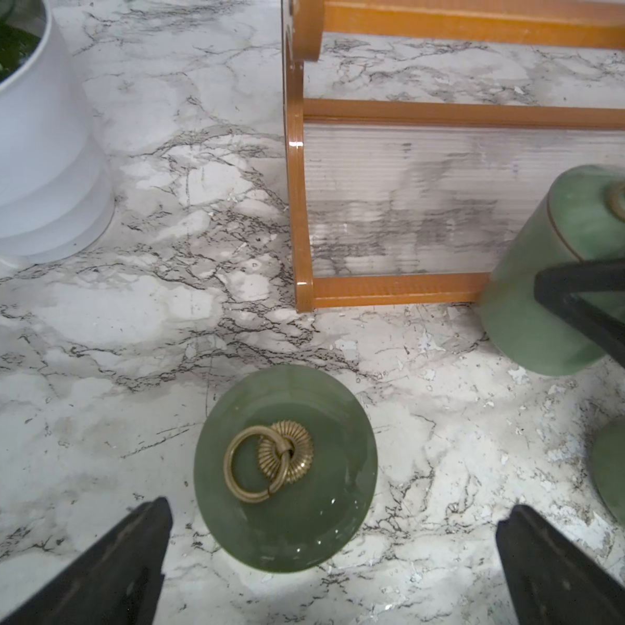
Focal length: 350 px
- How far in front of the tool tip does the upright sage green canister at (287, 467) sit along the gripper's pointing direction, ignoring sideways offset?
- 30 millimetres
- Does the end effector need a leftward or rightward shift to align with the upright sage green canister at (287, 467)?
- left
